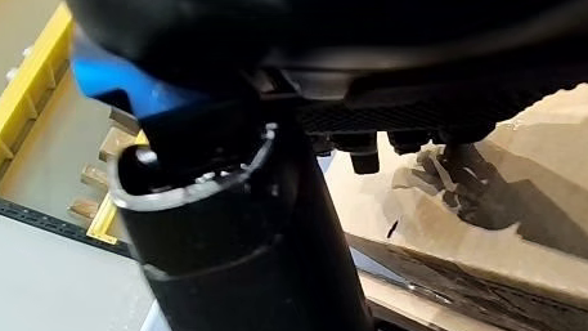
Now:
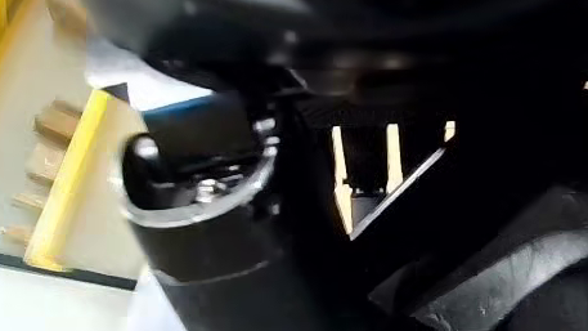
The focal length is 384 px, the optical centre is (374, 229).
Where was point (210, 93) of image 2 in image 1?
moved
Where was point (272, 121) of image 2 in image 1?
moved
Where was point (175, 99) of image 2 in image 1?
moved
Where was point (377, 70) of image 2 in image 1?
on the gripper
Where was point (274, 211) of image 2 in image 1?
on the gripper
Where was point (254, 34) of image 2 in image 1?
on the gripper
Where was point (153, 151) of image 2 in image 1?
on the gripper
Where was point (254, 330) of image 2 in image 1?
on the gripper
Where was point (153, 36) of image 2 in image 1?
on the gripper
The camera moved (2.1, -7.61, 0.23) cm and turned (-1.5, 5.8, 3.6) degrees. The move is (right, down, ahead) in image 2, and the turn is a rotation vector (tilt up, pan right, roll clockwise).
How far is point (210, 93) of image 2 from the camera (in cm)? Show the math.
In image 1: it moved, so can't triangulate
Depth ≈ 5.2 cm
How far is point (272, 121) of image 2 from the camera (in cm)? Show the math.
In image 1: it moved, so can't triangulate
Depth ≈ 5.5 cm
